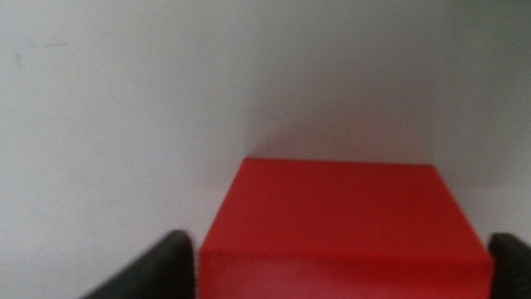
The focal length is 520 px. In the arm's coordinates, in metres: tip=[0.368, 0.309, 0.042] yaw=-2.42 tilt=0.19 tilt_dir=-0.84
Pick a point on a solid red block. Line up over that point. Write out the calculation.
Solid red block: at (345, 257)
Going straight down, the gripper lands at: (334, 275)
Error right in the picture ≈ 0.000 m
Error up in the picture ≈ 0.016 m
Picture right, in the arm's axes = (cos(yaw), sin(yaw)) = (cos(-2.42), sin(-2.42)) = (-0.751, -0.661)
Picture up, in the arm's axes = (-sin(yaw), cos(yaw)) = (0.661, -0.751)
Move = error right × picture right + error up × picture up = 0.000 × (-0.751, -0.661) + 0.016 × (0.661, -0.751) = (0.011, -0.012) m
Target = tip + move = (0.368, 0.309) + (0.011, -0.012) = (0.379, 0.297) m
Distance to move = √(0.011² + (-0.012)²) = 0.016 m
Already lined up (within 0.02 m)? 0.016 < 0.02, so yes
